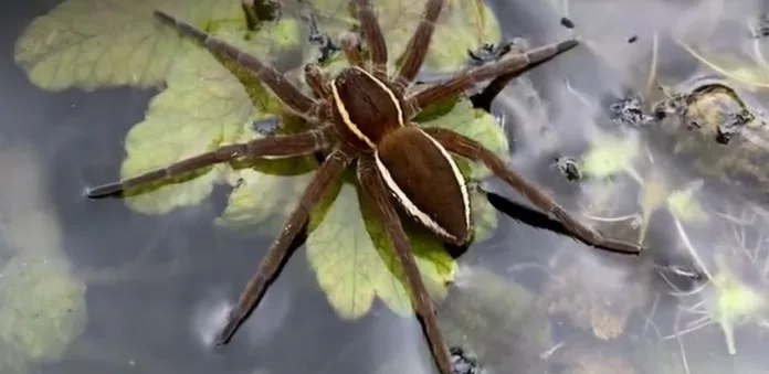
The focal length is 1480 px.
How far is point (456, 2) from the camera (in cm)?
14.6
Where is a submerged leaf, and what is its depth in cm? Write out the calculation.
Location: (193, 125)
Endpoints: (138, 211), (288, 21)
Size in pixels = sqrt((288 - 138)^2 + (211 - 21)^2) = 242 px
True size ≈ 2.3 cm
Depth = focal length * true size / size in pixels = 1480 * 2.3 / 242 = 14.1 cm
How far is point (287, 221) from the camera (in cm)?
13.5
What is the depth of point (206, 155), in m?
0.14
